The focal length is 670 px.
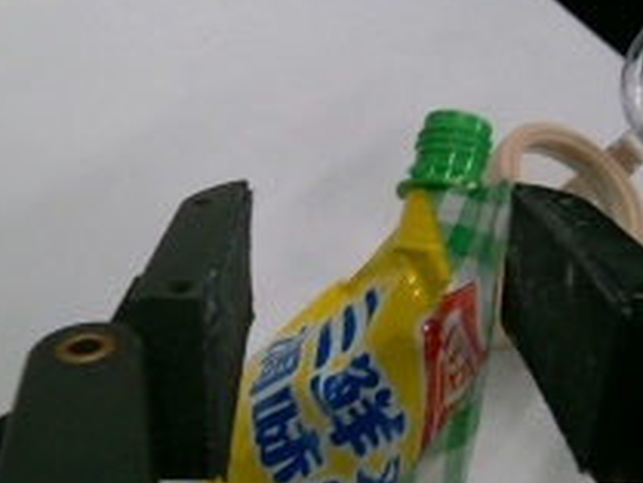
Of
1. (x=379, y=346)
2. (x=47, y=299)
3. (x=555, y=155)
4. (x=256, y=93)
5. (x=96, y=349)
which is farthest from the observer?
(x=256, y=93)

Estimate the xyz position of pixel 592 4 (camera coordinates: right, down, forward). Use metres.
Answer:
(0.366, -0.321, 0.899)

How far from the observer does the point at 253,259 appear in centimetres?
32.9

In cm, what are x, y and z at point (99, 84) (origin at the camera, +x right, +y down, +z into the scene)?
(-11.7, -8.3, 34.8)

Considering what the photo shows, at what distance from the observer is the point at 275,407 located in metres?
0.17

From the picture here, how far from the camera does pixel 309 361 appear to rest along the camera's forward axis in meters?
0.16

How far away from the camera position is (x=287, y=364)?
16.9 cm

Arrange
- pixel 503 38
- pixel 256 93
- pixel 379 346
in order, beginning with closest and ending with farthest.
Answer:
1. pixel 379 346
2. pixel 256 93
3. pixel 503 38

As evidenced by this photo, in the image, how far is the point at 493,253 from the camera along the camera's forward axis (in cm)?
11.4

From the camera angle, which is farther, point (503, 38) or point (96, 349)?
point (503, 38)

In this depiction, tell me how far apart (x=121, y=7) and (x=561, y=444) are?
1.111ft

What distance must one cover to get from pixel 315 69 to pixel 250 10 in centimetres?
5.6

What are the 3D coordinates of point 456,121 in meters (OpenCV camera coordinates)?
(0.029, -0.026, 0.144)

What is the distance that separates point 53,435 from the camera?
0.199ft

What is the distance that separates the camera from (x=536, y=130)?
1.020 ft

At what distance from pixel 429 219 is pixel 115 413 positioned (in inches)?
3.23

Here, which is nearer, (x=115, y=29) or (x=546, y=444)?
(x=546, y=444)

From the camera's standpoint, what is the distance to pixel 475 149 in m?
0.14

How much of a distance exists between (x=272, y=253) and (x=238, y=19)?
165 millimetres

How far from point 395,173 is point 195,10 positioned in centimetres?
15.7

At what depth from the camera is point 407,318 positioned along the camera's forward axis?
0.438ft

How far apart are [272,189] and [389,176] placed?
0.248 ft

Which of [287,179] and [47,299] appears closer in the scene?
[47,299]
